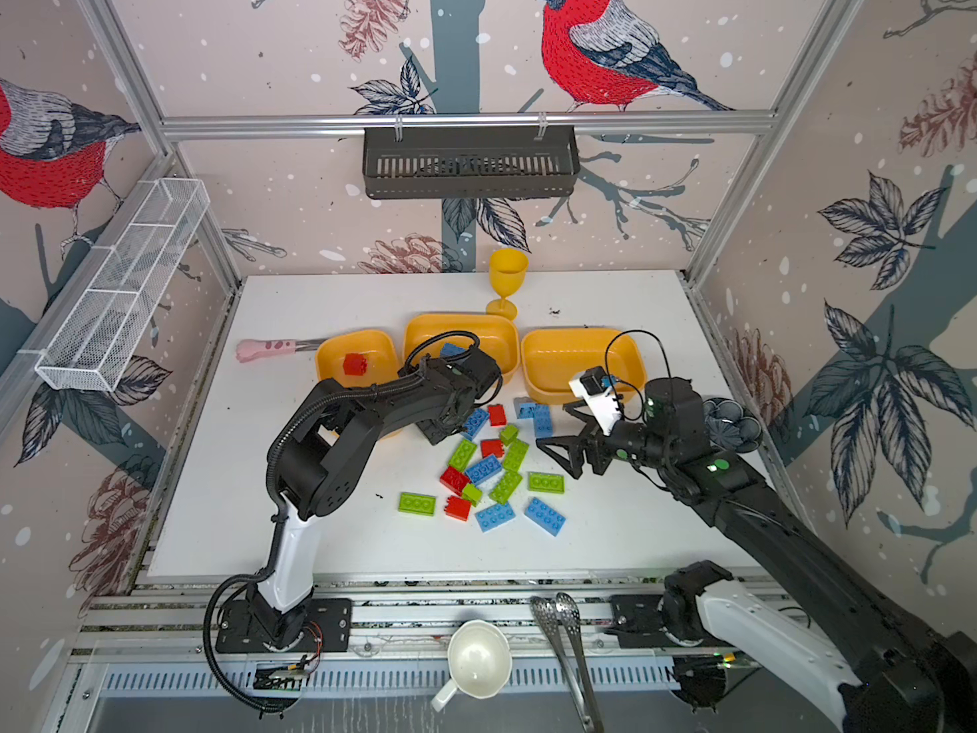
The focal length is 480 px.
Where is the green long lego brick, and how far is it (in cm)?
(502, 490), 87.2 cm
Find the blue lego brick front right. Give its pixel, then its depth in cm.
(548, 518), 83.7 cm
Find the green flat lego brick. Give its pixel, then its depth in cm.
(426, 505), 86.3 cm
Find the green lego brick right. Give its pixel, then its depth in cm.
(546, 483), 89.0 cm
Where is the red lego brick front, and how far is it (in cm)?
(459, 508), 86.5 cm
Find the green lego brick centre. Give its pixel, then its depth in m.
(462, 456), 0.926 m
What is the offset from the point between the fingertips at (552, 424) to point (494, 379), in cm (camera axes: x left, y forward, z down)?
8.8, 4.1, -6.7
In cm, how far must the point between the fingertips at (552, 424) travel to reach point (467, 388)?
16.6
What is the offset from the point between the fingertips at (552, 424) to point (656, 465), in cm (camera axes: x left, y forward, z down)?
-11.1, -12.9, 2.7
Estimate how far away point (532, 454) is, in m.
0.932
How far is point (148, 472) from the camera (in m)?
0.930
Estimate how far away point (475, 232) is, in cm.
120.4
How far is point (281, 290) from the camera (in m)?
1.244
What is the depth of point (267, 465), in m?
0.477
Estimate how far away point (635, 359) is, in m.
1.017
